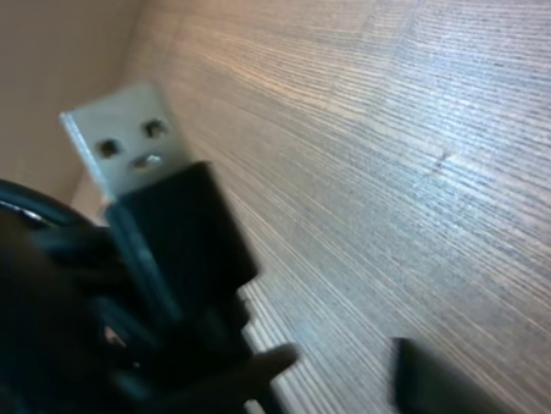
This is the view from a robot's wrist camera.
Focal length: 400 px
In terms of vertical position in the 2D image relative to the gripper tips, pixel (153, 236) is further up.
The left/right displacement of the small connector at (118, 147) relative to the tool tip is 3.2 cm left.
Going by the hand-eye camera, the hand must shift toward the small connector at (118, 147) up.
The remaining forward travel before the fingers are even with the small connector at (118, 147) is 1.4 cm.
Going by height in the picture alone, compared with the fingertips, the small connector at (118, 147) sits higher.
